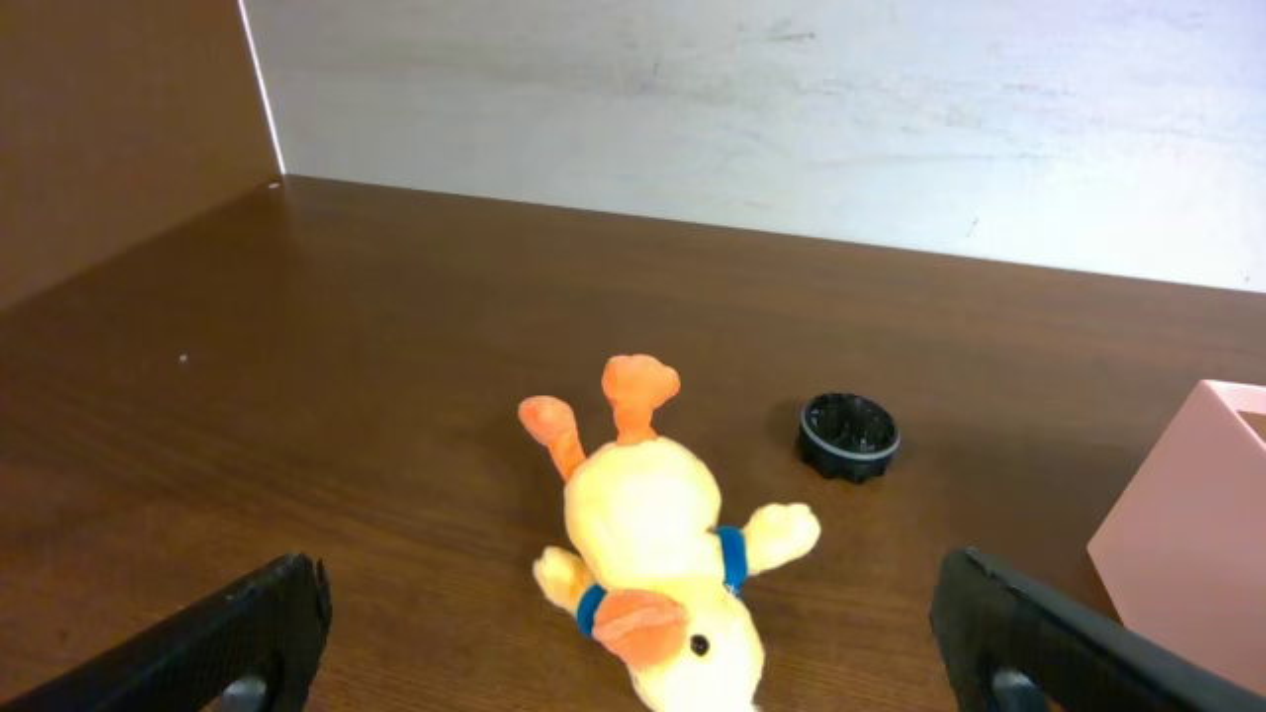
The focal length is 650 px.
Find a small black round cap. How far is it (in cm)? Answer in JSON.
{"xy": [851, 436], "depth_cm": 35.4}
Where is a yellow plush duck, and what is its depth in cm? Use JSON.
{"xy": [647, 590], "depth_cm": 22.9}
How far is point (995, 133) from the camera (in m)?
0.527
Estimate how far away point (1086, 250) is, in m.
0.558
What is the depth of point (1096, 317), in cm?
50.1
